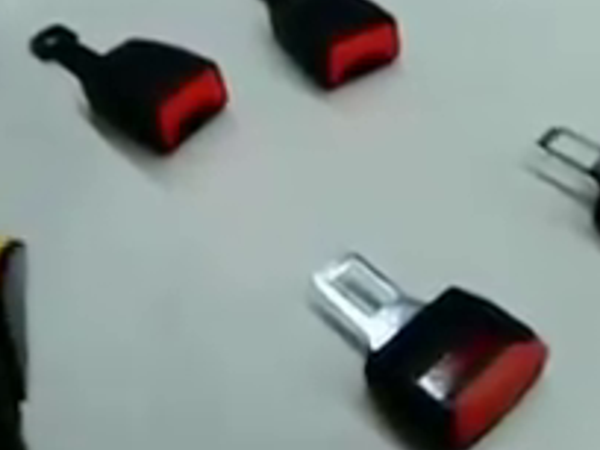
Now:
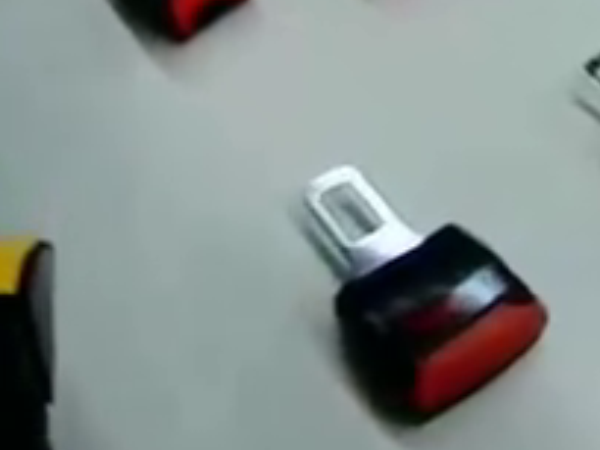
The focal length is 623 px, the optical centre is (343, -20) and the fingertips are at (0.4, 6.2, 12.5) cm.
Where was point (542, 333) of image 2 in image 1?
[545, 367]
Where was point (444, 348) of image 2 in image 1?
[468, 390]
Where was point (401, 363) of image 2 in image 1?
[433, 408]
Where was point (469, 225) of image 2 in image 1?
[468, 285]
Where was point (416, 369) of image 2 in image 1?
[448, 411]
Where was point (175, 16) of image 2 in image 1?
[161, 130]
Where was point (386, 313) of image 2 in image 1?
[413, 368]
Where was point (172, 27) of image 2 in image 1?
[157, 141]
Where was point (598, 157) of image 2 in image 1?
[560, 217]
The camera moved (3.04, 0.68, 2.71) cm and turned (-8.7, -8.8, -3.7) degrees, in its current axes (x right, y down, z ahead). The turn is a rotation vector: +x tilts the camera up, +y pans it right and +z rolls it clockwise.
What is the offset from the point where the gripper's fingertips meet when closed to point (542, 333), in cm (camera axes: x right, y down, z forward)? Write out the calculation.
Same point in image 1: (545, 367)
Lens distortion: large, but it mostly cancels out here
Corrected for the turn = (545, 367) rotated by (8.7, 8.8, 3.7) degrees = (613, 279)
Disparity in x = 613 − 542 = 71 px
Pixels from centre = 613 − 343 = 270 px
Depth = (focal length × move right − pixels from centre × move ahead) / disparity = (623 × 3.04 − 270 × 2.71) / 71 = (1893.92 − 731.7) / 71 = 1162.22 / 71 = 16.4 cm
Right of the camera ≈ 6.1 cm
Down from the camera ≈ 11.0 cm
Offset = (right, down, depth) − fingertips = (6.1, 11.0, 16.4) − (0.4, 6.2, 12.5) = (5.7, 4.8, 3.9) cm
Between the fingers? no
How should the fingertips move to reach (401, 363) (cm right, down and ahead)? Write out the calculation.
Same point in image 1: (433, 408)
Lens distortion: large, but it mostly cancels out here
Corrected for the turn = (433, 408) rotated by (8.7, 8.8, 3.7) degrees = (498, 298)
Disparity in x = 498 − 401 = 97 px
Pixels from centre = 498 − 343 = 155 px
Depth = (focal length × move right − pixels from centre × move ahead) / disparity = (623 × 3.04 − 155 × 2.71) / 97 = (1893.92 − 420.05) / 97 = 1473.87 / 97 = 15.2 cm
Right of the camera ≈ 1.6 cm
Down from the camera ≈ 10.9 cm
Offset = (right, down, depth) − fingertips = (1.6, 10.9, 15.2) − (0.4, 6.2, 12.5) = (1.2, 4.7, 2.7) cm
Between the fingers? no
